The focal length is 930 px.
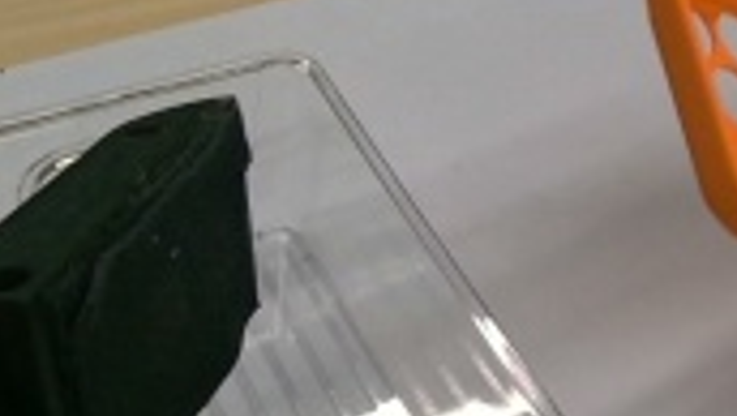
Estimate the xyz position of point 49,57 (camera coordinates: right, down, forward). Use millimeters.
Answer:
(-111, -54, 357)

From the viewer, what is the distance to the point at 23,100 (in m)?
0.343

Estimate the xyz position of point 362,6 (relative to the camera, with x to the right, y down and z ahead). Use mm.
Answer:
(-2, -84, 392)

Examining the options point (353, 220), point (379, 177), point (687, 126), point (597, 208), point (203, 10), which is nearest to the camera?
point (687, 126)

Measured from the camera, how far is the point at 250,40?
37.2 cm

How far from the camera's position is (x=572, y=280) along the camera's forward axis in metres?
0.309

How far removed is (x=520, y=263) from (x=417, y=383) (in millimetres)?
58

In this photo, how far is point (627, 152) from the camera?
350 millimetres

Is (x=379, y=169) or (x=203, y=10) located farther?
(x=203, y=10)

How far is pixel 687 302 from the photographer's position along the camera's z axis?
1.004 ft

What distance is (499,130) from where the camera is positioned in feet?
1.155

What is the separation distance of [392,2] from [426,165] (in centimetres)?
9.3

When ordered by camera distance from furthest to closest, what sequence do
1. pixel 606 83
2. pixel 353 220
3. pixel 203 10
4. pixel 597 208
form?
pixel 203 10
pixel 606 83
pixel 597 208
pixel 353 220

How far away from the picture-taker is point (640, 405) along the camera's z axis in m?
0.281

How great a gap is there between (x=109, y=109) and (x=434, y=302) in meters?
0.097

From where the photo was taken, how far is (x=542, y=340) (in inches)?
11.57

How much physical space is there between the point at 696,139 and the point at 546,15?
0.717 feet

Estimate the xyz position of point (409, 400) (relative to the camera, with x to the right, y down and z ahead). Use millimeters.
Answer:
(13, 56, 278)

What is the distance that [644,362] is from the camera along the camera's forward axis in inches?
11.44

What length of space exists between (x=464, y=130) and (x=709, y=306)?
111 mm

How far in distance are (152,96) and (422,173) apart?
0.354 ft
